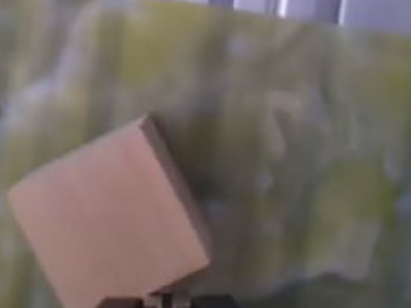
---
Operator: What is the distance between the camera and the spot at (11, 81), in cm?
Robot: 29.2 cm
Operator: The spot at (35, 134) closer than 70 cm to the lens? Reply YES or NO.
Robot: YES
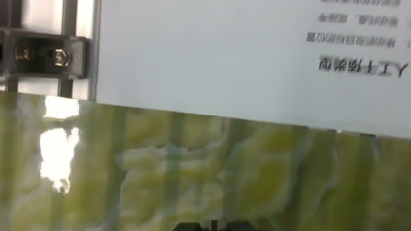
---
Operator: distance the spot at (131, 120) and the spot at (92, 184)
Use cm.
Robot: 5.2 cm
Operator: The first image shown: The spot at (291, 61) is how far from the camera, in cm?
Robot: 29.2 cm
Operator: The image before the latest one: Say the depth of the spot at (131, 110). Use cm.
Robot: 29.5 cm
